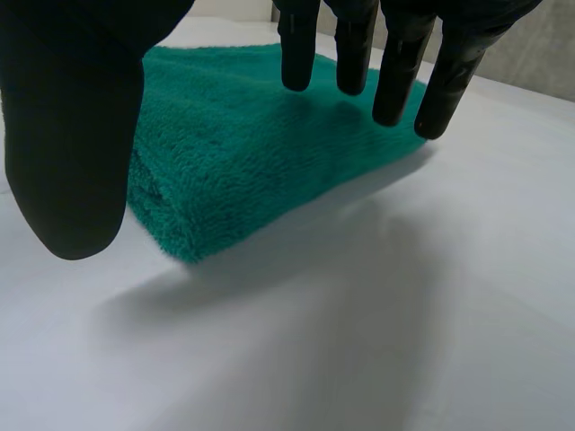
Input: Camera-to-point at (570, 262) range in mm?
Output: 179mm
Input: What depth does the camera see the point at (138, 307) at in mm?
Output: 126mm
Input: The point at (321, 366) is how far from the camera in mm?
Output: 115mm
